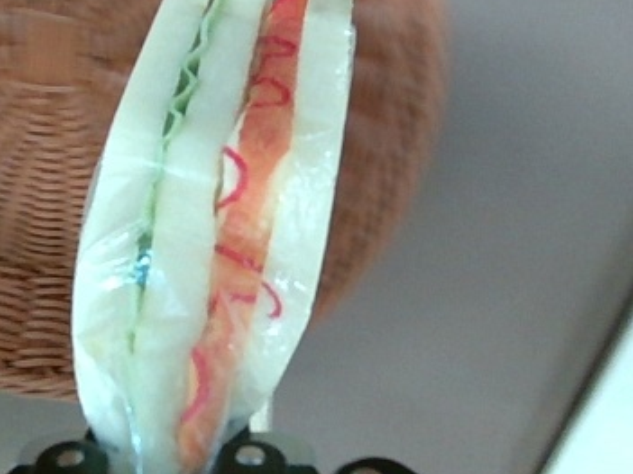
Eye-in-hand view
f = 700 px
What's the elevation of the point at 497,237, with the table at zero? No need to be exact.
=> 0 mm
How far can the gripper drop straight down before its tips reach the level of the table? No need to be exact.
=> 163 mm
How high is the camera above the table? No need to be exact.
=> 293 mm
